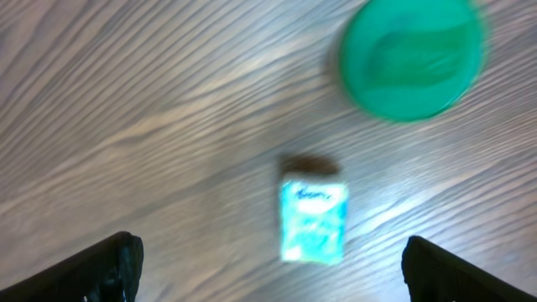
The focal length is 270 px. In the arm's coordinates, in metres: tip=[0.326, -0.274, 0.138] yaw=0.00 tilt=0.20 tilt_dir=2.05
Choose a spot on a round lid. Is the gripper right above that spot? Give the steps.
Round lid: pixel (413, 47)
Where the gripper would land: (284, 145)
Error right in the picture ~ 0.062 m
Error up in the picture ~ 0.072 m
Picture right, in the arm's axes = (cos(yaw), sin(yaw)) = (cos(0.00), sin(0.00)) = (1.000, 0.000)
Picture up, in the arm's axes = (-sin(yaw), cos(yaw)) = (0.000, 1.000)
Move = error right * picture right + error up * picture up = 0.062 * (1.000, 0.000) + 0.072 * (0.000, 1.000) = (0.062, 0.072) m
New position = tip + move = (0.326, -0.274) + (0.062, 0.072) = (0.388, -0.202) m
Length of the move = sqrt(0.062**2 + 0.072**2) = 0.095 m
Lined up (within 0.02 m)? 0.095 >= 0.02, so no
